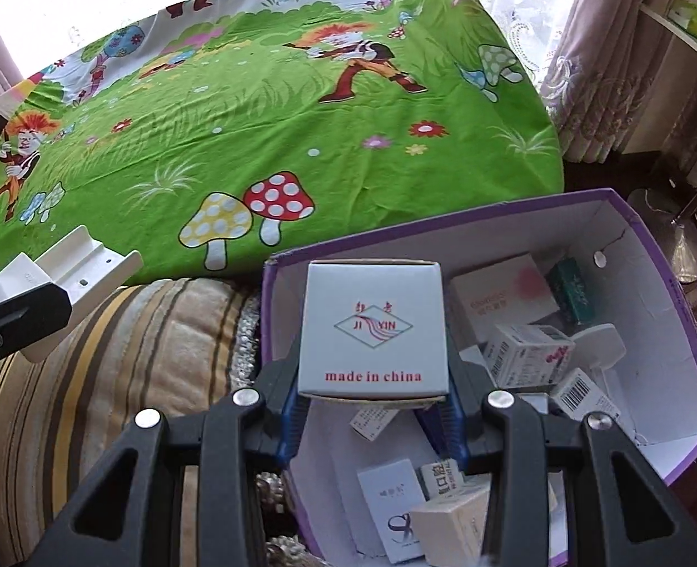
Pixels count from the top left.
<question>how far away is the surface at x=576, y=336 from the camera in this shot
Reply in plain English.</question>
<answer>The depth is 24.3 cm.</answer>
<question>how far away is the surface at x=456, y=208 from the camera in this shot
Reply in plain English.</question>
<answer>The depth is 23.8 cm.</answer>
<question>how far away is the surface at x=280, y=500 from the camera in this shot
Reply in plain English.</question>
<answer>The depth is 15.1 cm.</answer>
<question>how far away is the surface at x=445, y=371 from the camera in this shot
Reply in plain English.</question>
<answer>The depth is 8.5 cm.</answer>
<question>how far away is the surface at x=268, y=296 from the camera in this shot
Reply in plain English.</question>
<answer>The depth is 21.5 cm.</answer>
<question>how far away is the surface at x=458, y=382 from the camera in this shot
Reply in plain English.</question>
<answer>The depth is 8.6 cm.</answer>
